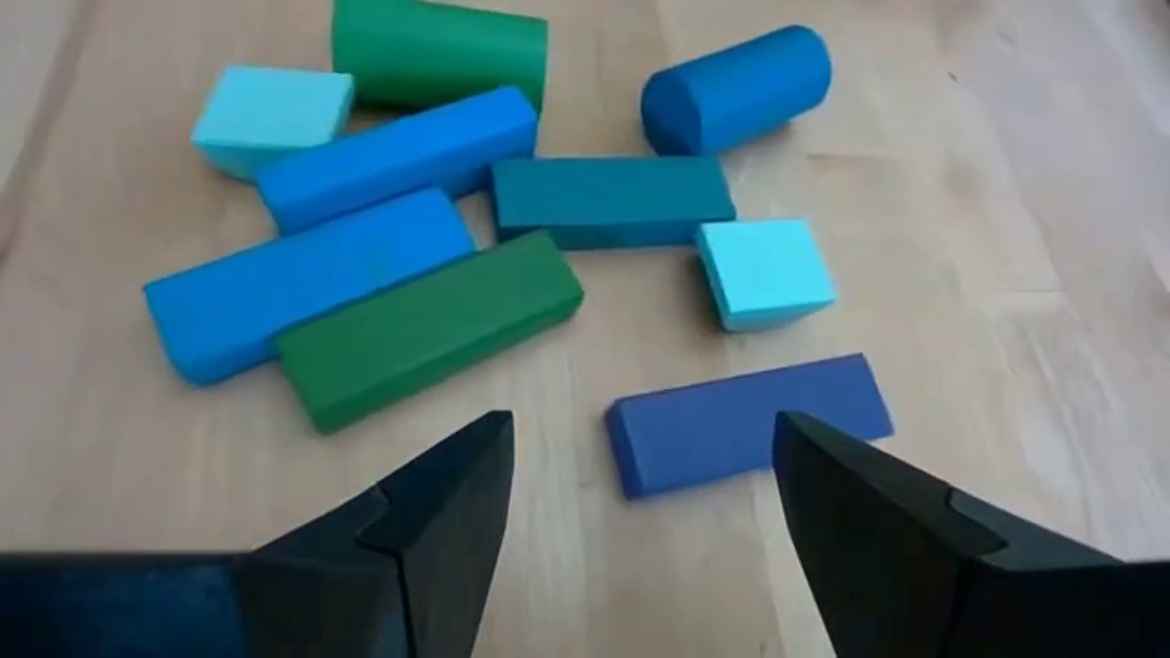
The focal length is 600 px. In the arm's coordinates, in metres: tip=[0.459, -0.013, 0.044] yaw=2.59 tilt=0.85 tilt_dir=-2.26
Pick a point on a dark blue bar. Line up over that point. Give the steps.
Dark blue bar: pixel (748, 424)
Where the gripper would land: (602, 493)
Gap right in the picture ≈ 0.036 m
Gap up in the picture ≈ 0.015 m
Picture right, in the arm's axes = (cos(yaw), sin(yaw)) = (cos(2.59), sin(2.59)) = (-0.852, 0.524)
Picture up, in the arm's axes = (-sin(yaw), cos(yaw)) = (-0.524, -0.852)
Move = gap right * picture right + gap up * picture up = 0.036 * (-0.852, 0.524) + 0.015 * (-0.524, -0.852) = (-0.039, 0.006) m
Target = tip + move = (0.459, -0.013) + (-0.039, 0.006) = (0.420, -0.007) m
Distance to move = sqrt((-0.039)^2 + 0.006^2) = 0.039 m
Already lined up (within 0.02 m)? 0.039 >= 0.02, so no
